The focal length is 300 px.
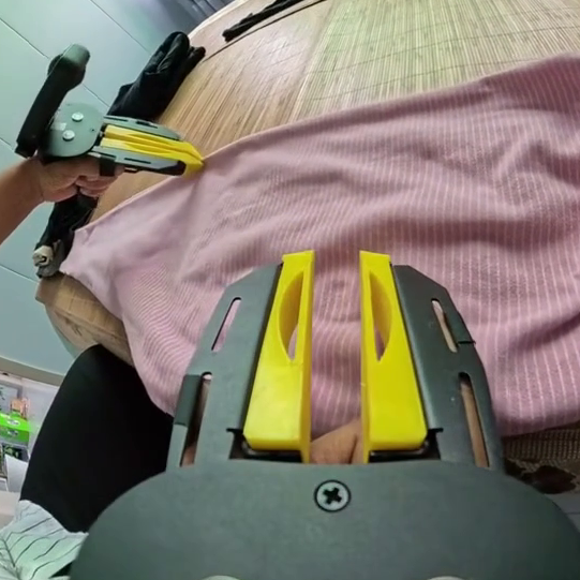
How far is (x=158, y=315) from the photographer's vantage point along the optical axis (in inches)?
11.18

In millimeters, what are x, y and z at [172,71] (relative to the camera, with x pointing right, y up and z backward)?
(-347, 582, -656)

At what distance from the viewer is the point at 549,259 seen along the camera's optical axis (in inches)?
4.66

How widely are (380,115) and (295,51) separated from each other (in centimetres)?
31.3

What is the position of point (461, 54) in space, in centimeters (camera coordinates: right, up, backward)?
(16.3, 23.7, -20.5)

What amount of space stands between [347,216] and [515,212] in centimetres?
10.8

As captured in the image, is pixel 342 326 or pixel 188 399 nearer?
pixel 188 399

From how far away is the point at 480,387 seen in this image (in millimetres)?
63

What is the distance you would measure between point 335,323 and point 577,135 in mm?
197

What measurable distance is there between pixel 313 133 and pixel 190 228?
16.6cm

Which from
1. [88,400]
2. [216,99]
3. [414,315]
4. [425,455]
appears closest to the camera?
[425,455]

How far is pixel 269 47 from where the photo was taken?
0.47 meters

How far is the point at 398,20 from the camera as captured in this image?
0.28m

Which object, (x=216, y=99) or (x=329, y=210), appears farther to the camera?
(x=216, y=99)

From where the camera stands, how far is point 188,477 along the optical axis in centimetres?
5.2

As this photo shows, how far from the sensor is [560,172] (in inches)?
4.69

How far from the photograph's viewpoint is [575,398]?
0.09 meters

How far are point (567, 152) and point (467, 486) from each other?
0.19 meters

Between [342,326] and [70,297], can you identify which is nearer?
[342,326]

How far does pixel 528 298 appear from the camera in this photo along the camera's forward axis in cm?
11.9

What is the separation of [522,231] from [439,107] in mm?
122

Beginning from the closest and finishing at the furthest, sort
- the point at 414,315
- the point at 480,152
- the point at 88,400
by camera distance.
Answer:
the point at 414,315
the point at 480,152
the point at 88,400

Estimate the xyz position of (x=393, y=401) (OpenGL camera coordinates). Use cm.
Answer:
(2.4, -2.7, -6.5)
